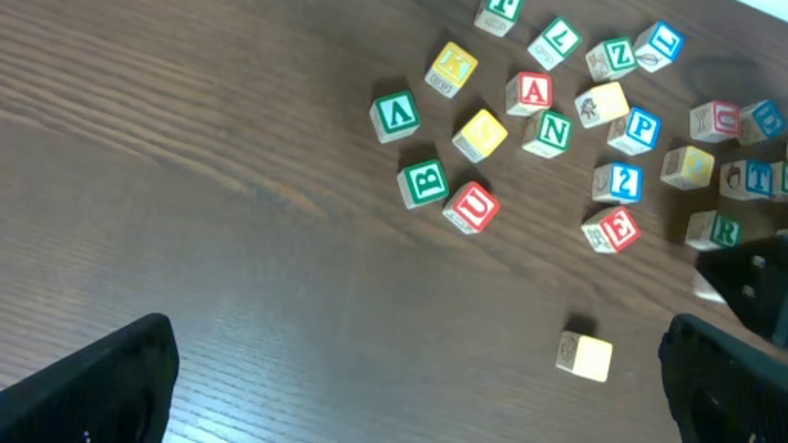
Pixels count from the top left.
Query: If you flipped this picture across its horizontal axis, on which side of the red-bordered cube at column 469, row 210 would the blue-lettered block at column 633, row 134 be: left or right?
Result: right
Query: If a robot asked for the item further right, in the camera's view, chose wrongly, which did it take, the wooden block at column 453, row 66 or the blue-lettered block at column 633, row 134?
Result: the wooden block
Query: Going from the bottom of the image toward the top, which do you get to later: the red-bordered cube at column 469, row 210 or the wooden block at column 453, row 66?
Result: the wooden block
